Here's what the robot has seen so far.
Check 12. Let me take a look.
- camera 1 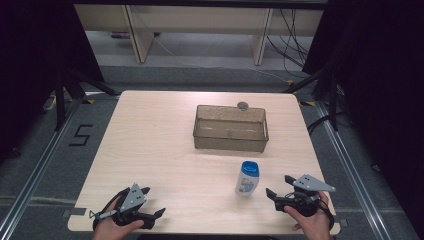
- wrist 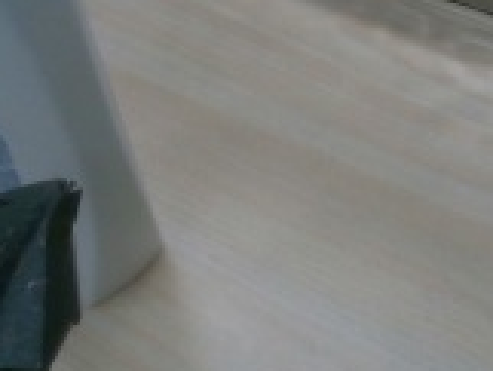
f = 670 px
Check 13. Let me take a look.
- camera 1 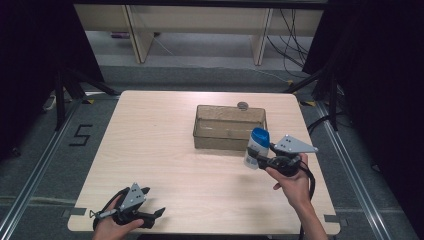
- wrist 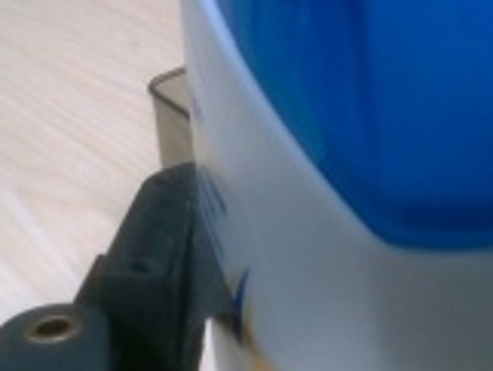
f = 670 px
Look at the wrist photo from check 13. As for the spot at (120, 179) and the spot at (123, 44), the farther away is the spot at (123, 44).
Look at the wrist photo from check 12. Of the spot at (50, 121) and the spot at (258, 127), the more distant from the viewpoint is the spot at (258, 127).
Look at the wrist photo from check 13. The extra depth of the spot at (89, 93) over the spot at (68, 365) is 39 cm.
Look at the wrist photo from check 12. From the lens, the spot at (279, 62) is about 24 cm away.
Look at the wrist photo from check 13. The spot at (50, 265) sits 33 cm from the camera.
